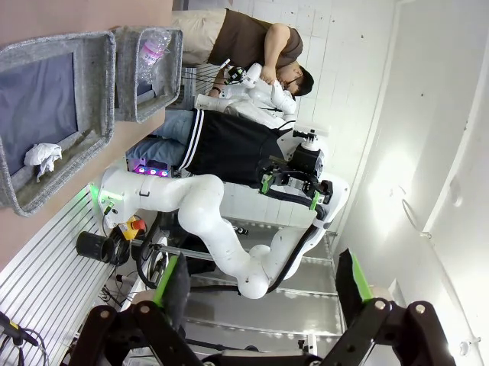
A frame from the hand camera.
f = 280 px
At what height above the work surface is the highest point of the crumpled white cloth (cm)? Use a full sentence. The top of the crumpled white cloth is 4.1 cm above the work surface.
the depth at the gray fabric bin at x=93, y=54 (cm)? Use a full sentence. The camera sees the gray fabric bin at x=93, y=54 at a depth of 41.9 cm.
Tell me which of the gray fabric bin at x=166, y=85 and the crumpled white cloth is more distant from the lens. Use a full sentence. Out of the gray fabric bin at x=166, y=85 and the crumpled white cloth, the one further from the camera is the gray fabric bin.
